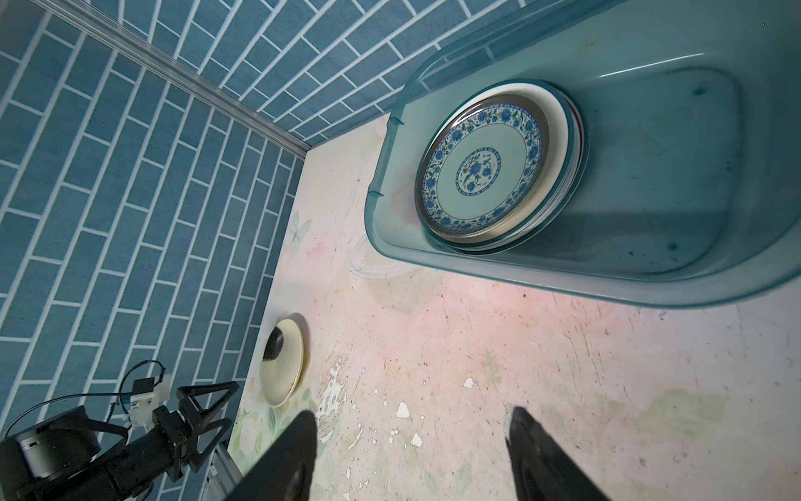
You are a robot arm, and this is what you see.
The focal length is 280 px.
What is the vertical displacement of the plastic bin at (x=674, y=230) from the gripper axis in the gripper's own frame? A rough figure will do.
About 6 mm up.
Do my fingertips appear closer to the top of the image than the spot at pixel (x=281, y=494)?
Yes.
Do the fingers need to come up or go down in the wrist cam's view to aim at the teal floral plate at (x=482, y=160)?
Move the hand up.
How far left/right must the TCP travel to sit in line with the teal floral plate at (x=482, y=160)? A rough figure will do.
Best guess: 86 mm to the right.
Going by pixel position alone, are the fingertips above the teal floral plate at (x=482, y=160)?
No.
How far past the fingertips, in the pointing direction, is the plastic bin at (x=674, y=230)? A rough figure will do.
Roughly 152 mm.
